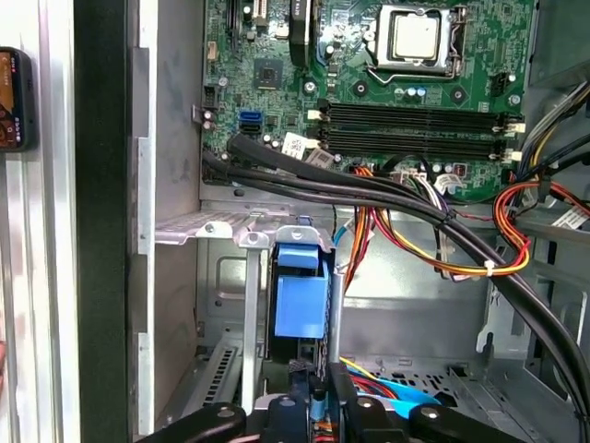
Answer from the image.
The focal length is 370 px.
**Question:** What depth does the camera see the disk at pixel column 302, row 297 at?
1) 153 millimetres 2) 268 millimetres
**Answer:** 1)

**Question:** From where the camera stands, is the spot at column 401, row 56 or the spot at column 424, row 273 closer?
1) the spot at column 424, row 273 2) the spot at column 401, row 56
**Answer:** 2)

**Question:** Between the spot at column 454, row 379 and the spot at column 168, row 316, which is nearer the lens?
1) the spot at column 168, row 316 2) the spot at column 454, row 379
**Answer:** 1)

**Question:** 200 millimetres: is the spot at column 482, row 367 farther than that from the camera?
1) Yes 2) No
**Answer:** 1)

**Question:** Tell me how far into the scene the spot at column 359, row 122 sits, measured from the camera.
1) 425 millimetres 2) 659 millimetres 3) 274 millimetres
**Answer:** 3)

**Question:** Estimate depth: the spot at column 436, row 125.
1) 168 millimetres 2) 276 millimetres
**Answer:** 2)

